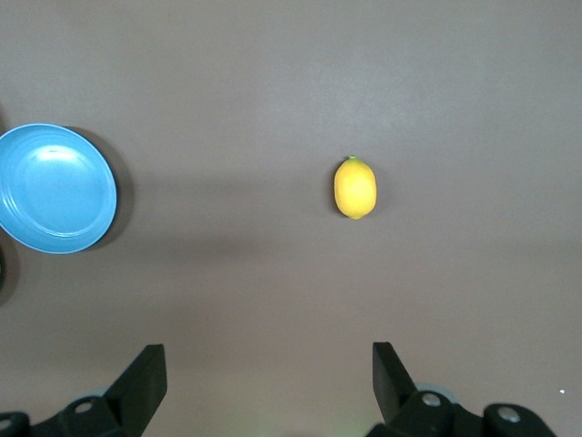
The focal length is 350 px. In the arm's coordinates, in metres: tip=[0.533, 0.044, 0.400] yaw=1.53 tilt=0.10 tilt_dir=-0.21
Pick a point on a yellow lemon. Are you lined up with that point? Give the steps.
Yellow lemon: at (356, 188)
Where the gripper would land: (287, 203)
Offset right in the picture: about 0.098 m
Offset up in the picture: about 0.030 m
Picture right, in the arm's axes = (cos(yaw), sin(yaw)) = (cos(1.53), sin(1.53)) = (0.041, 0.999)
Picture up, in the arm's axes = (-sin(yaw), cos(yaw)) = (-0.999, 0.041)
Move = offset right * picture right + offset up * picture up = 0.098 * (0.041, 0.999) + 0.030 * (-0.999, 0.041) = (-0.026, 0.099) m
Goal = tip + move = (0.533, 0.044) + (-0.026, 0.099) = (0.507, 0.143) m
Length of the move = sqrt((-0.026)^2 + 0.099^2) = 0.102 m
Lined up (within 0.02 m)? 0.102 >= 0.02, so no
